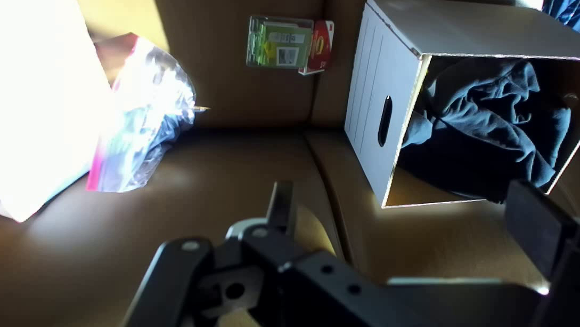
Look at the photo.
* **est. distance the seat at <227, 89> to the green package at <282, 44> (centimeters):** 15
